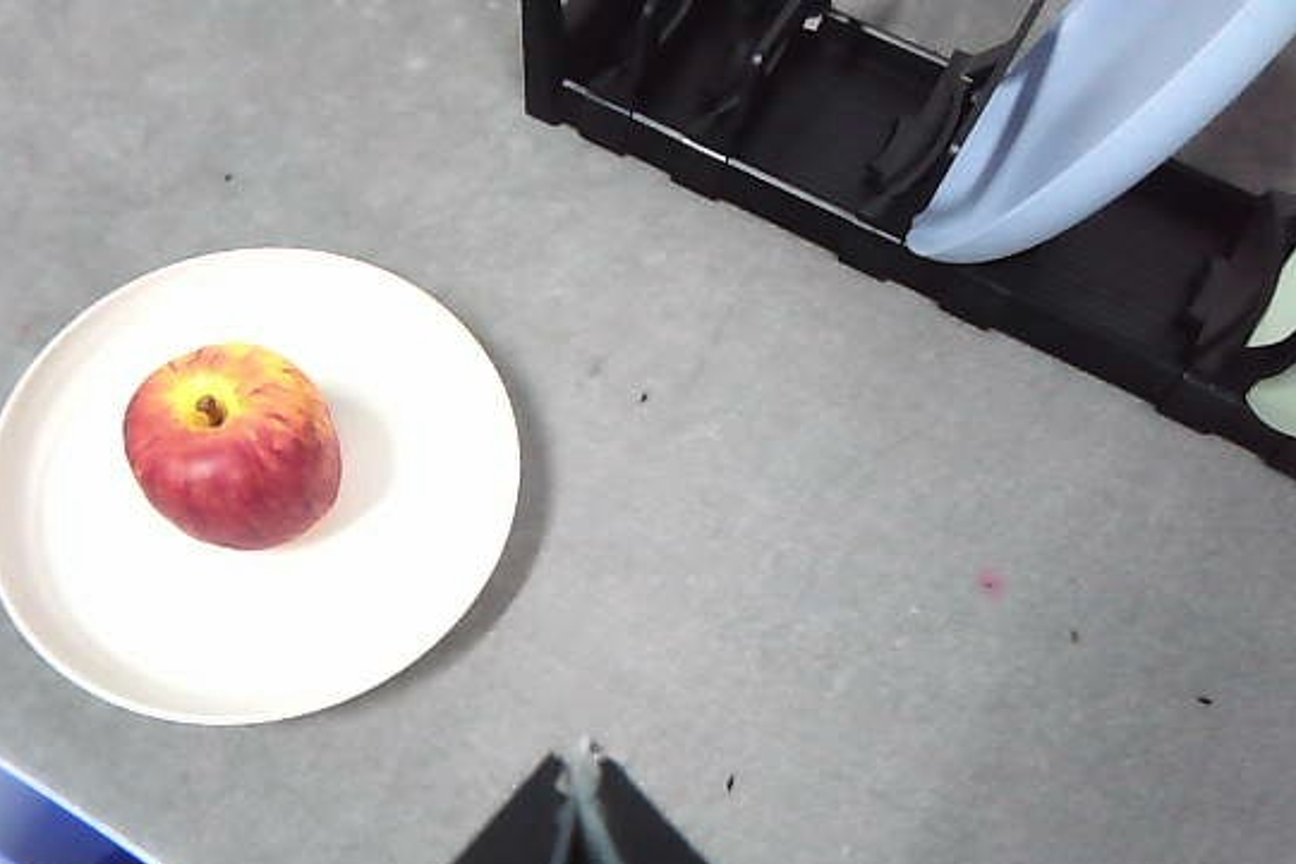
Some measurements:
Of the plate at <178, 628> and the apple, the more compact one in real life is the apple.
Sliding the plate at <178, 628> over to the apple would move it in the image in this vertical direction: up.
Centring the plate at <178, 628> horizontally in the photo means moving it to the right.
